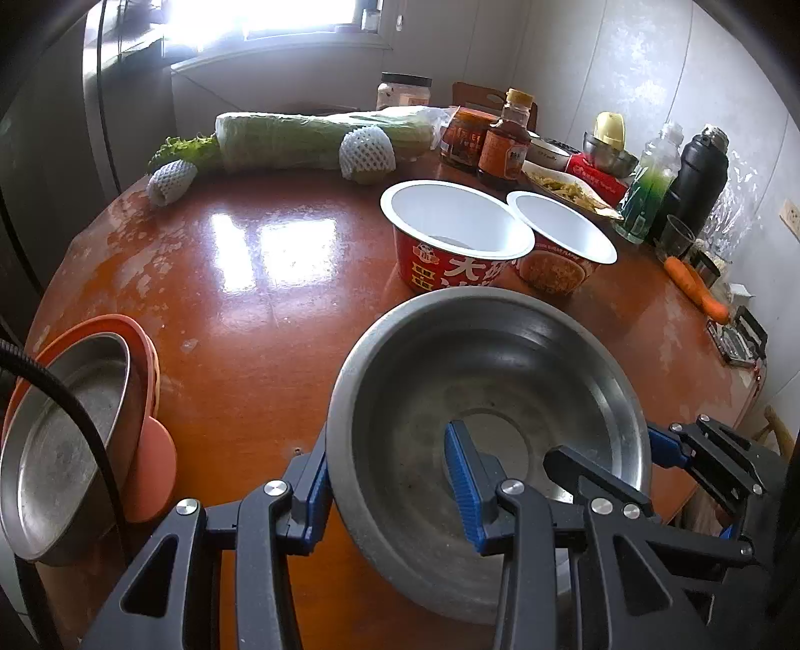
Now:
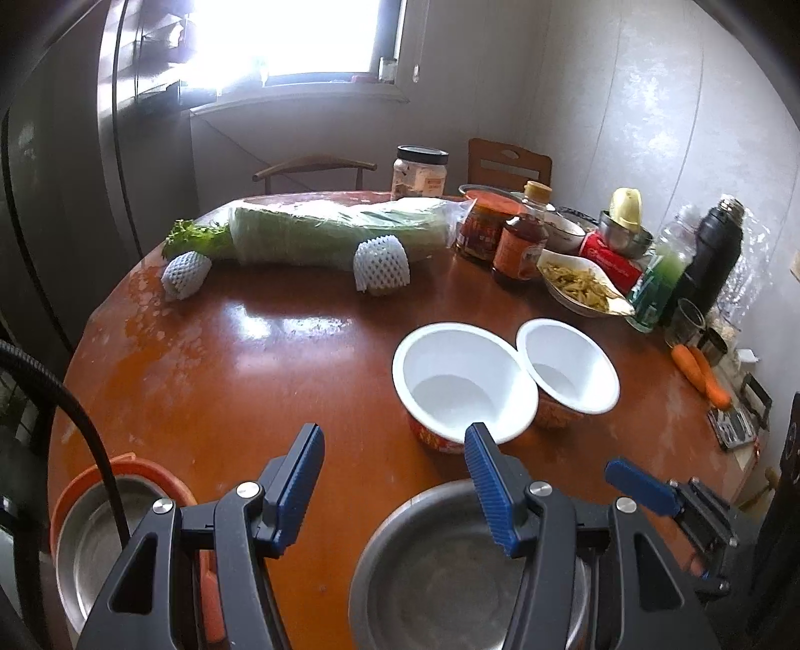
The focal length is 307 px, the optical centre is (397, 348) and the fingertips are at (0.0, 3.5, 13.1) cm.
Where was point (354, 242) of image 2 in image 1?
[340, 136]
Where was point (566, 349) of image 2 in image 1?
[559, 217]
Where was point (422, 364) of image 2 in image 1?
[412, 206]
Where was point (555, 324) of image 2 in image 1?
[545, 198]
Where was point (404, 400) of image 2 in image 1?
[396, 224]
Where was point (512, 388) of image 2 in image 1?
[506, 236]
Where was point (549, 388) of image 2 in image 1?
[546, 234]
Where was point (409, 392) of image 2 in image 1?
[399, 218]
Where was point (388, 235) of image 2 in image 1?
[373, 126]
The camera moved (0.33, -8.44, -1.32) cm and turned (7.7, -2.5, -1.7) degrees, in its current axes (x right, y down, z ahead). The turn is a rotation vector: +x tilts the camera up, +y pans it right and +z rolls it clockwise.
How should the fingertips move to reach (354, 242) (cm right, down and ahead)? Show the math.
Match in image 1: (340, 136)
Lens distortion: too large to triangulate
Estimated depth ≈ 33.7 cm
Right of the camera ≈ -5.0 cm
Down from the camera ≈ -12.3 cm
Offset = (right, down, depth) - fingertips = (-5.0, -12.3, 33.7) - (0.0, 3.5, 13.1) = (-5.0, -15.8, 20.6) cm
Between the fingers? no
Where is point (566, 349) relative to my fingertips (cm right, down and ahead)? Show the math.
Match in image 1: (559, 217)
Lens distortion: too large to triangulate
Estimated depth ≈ 27.8 cm
Right of the camera ≈ 17.1 cm
Down from the camera ≈ 0.1 cm
Offset = (right, down, depth) - fingertips = (17.1, 0.1, 27.8) - (0.0, 3.5, 13.1) = (17.1, -3.4, 14.7) cm
Between the fingers? no
